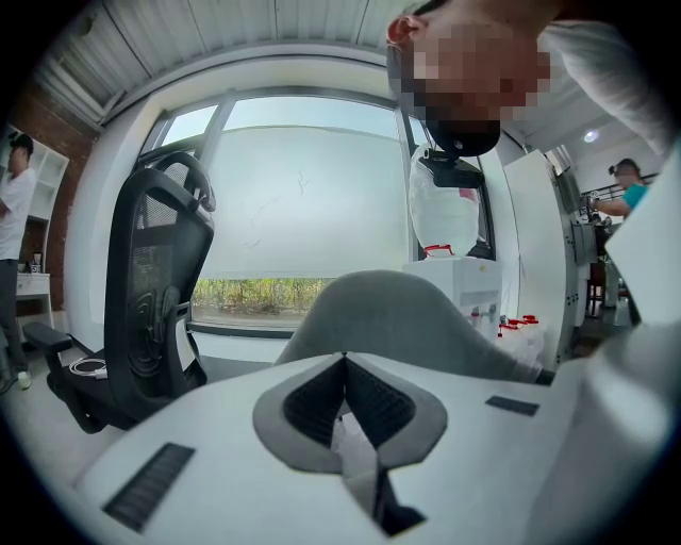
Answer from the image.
Which is nearest the camera out of the point at <413, 256> and the grey chair at <394, 314>?
the grey chair at <394, 314>
is the camera less than 30 in away from the point at <392, 291>
yep
Is the point at <227, 224> out past 67 in from the camera?
nope
The point at <394, 252> — depth?
44.3 in
